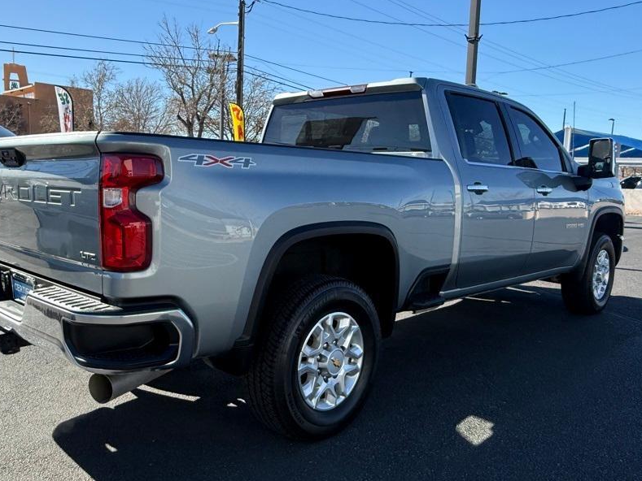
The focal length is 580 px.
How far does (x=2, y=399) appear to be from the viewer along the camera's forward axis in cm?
343

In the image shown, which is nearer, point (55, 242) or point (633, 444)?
point (55, 242)

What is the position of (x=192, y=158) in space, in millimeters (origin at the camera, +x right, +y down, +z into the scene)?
(-536, -344, 2378)

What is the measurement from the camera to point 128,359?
7.74 feet

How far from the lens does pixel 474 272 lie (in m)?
4.22

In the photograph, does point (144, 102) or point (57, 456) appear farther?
point (144, 102)

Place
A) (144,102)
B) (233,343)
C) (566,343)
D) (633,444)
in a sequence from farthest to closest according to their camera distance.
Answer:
(144,102), (566,343), (633,444), (233,343)

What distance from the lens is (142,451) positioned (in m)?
2.91

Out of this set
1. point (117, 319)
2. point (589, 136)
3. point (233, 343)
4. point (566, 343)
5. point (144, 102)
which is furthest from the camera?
point (589, 136)

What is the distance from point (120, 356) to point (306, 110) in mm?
2851

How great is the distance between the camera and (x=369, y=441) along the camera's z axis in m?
3.15

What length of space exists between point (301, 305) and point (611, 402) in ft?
7.48

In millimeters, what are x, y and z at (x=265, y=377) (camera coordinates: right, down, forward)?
(-274, 675, 2832)

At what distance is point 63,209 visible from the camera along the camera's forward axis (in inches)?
99.9

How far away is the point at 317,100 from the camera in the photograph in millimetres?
4586

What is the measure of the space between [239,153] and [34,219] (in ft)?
3.58

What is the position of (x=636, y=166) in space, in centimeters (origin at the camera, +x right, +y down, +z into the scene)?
(3194, -748, 6058)

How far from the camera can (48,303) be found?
2.37 metres

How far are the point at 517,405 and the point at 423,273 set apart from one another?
3.31ft

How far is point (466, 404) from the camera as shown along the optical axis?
145 inches

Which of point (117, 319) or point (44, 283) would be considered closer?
point (117, 319)

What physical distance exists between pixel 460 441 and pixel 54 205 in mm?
2422

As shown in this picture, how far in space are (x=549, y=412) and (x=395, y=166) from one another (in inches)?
70.1
